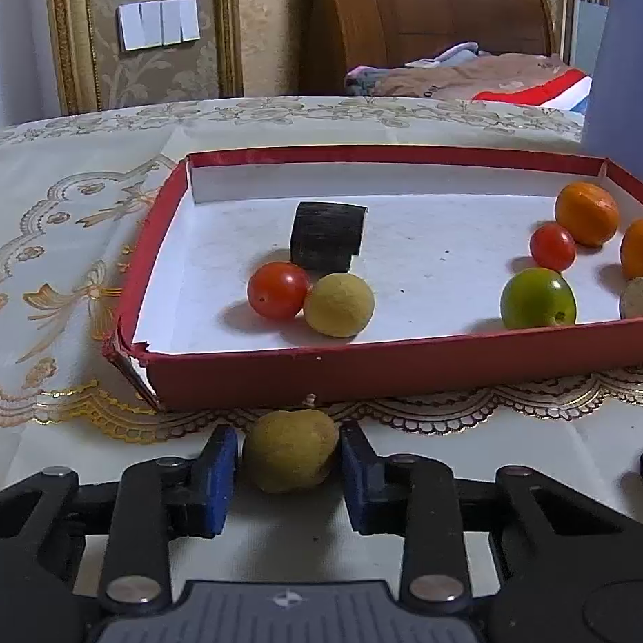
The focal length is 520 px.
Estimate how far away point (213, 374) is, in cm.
16.6
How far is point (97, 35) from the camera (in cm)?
76.7
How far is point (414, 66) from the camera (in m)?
1.25
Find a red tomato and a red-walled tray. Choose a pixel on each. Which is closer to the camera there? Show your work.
Red tomato: at (277, 285), depth ≈ 21.6 cm
Red-walled tray: at (450, 223), depth ≈ 30.3 cm
Comparison: 21.6 < 30.3
Answer: red tomato
